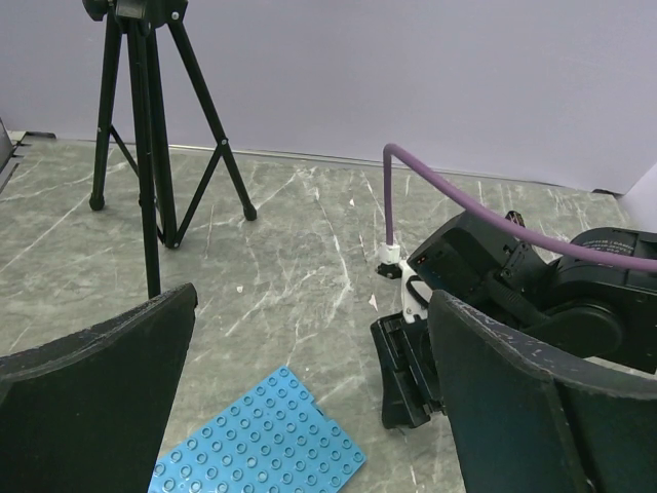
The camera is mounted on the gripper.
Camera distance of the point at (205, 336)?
About 0.463m.
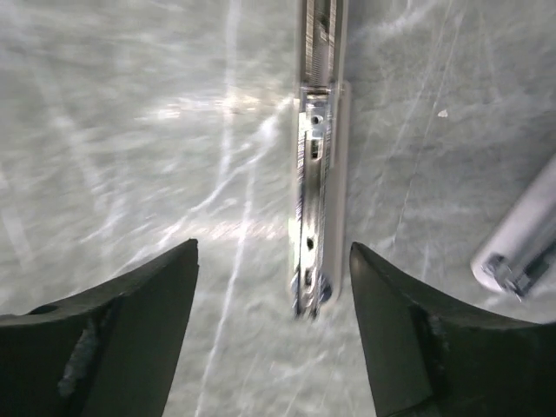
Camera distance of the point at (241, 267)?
About 0.250m.
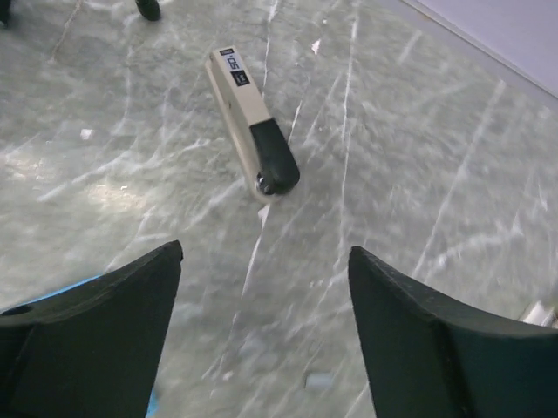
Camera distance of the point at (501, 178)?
About 0.460m.
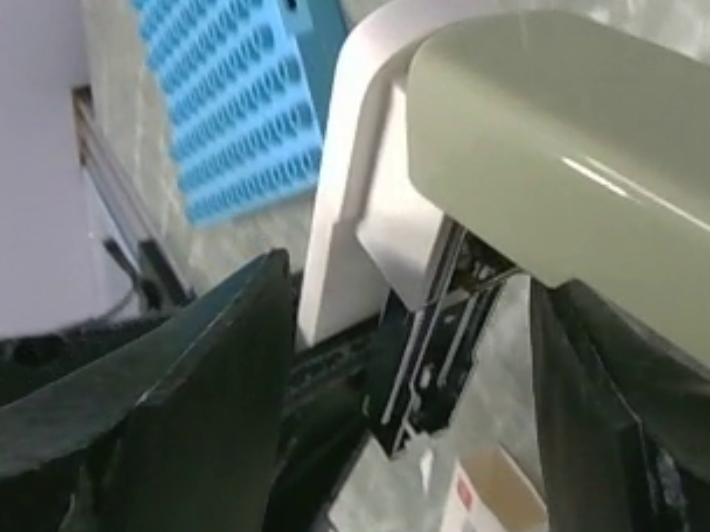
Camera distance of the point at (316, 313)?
About 0.178m.
